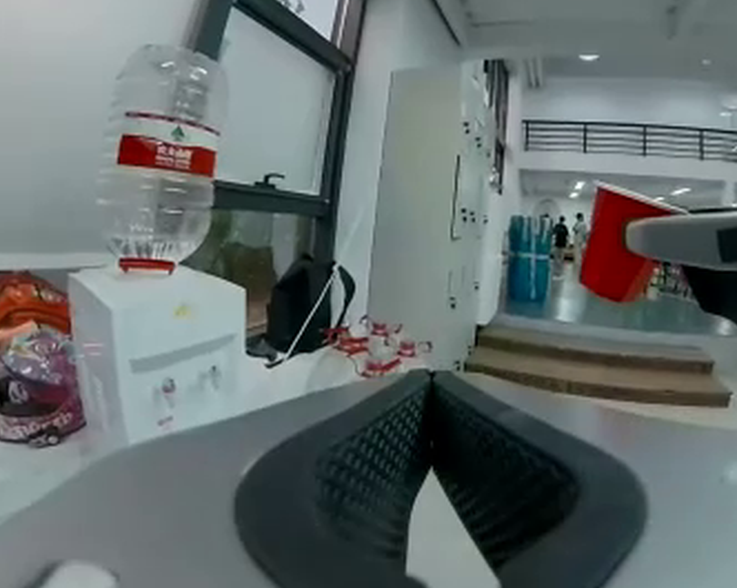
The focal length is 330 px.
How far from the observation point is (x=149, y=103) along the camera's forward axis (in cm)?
49.4

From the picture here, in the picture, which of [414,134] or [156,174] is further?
[414,134]

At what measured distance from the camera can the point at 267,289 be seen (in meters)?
1.658

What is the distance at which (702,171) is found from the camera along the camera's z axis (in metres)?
3.961

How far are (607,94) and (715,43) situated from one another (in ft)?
13.935

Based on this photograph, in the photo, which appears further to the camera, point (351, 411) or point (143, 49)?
point (143, 49)

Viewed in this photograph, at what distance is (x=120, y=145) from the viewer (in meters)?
0.504

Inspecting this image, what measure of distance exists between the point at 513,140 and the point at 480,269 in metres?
4.458

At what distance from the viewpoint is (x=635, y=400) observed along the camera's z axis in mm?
1634

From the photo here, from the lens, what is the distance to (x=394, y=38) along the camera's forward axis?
1.404 m

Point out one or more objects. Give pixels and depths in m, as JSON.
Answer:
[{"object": "dispenser", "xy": [158, 347], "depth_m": 0.561}, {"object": "cup", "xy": [616, 245], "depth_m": 0.186}]

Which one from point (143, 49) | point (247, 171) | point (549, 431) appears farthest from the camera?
point (247, 171)

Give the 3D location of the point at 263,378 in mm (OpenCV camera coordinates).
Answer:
(-394, 320, 1280)

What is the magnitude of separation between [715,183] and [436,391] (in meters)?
7.458

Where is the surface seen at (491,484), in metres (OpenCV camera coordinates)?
(0.031, 0.053, 0.085)

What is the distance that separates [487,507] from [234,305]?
2.217 feet

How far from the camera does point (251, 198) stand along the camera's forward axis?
1.308 metres

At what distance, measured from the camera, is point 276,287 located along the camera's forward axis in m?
1.435
